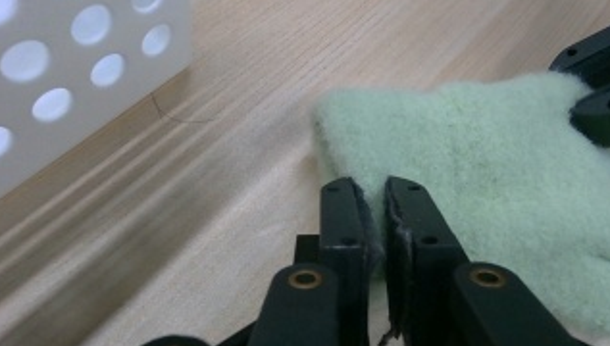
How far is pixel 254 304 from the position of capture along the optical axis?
108 mm

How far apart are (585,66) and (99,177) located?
0.154 meters

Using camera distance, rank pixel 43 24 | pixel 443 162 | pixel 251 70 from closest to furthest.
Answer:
pixel 43 24
pixel 443 162
pixel 251 70

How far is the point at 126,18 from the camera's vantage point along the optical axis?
9.8 centimetres

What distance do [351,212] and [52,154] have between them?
0.081m

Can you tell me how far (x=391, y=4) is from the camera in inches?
6.63

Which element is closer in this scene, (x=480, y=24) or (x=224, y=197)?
(x=224, y=197)

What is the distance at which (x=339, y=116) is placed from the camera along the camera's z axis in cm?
10.3

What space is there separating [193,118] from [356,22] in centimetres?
7.4

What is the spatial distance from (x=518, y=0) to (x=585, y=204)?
12.4cm

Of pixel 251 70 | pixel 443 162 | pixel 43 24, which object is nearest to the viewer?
pixel 43 24

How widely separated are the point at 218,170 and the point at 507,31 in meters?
0.136

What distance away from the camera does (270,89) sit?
0.457ft

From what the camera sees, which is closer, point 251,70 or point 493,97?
point 493,97

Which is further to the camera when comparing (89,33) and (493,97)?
(493,97)

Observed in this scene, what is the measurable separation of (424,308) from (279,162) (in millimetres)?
69

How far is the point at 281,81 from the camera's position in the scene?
0.142 meters

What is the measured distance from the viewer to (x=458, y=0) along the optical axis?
0.582 ft

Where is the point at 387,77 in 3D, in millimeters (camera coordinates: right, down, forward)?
(30, -34, 150)

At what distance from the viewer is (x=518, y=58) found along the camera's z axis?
0.168 meters

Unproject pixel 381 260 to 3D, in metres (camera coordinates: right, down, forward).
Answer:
(0.016, 0.018, 0.086)

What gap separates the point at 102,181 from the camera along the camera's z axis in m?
0.116

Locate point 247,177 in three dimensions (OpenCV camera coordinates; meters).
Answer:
(-0.017, 0.001, 0.124)
